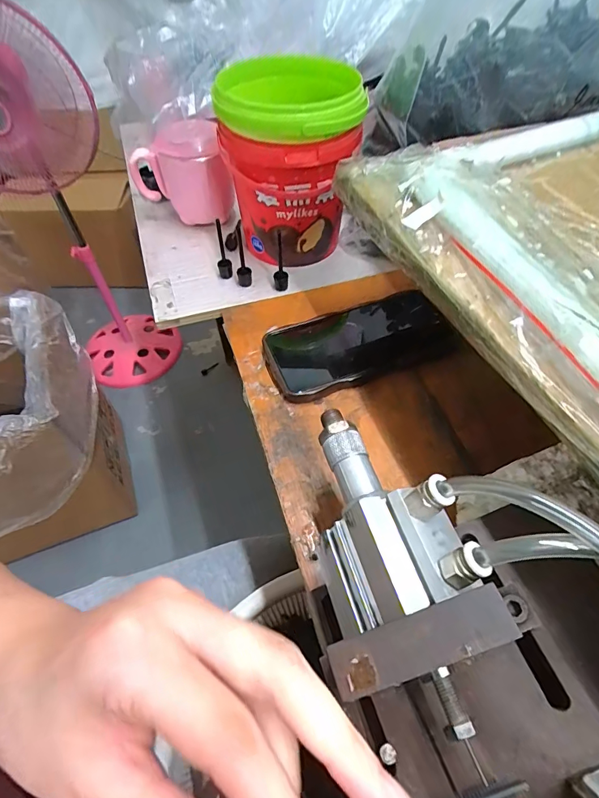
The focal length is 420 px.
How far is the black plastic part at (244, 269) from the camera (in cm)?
41.7
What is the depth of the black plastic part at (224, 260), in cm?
42.0
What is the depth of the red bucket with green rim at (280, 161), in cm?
41.8
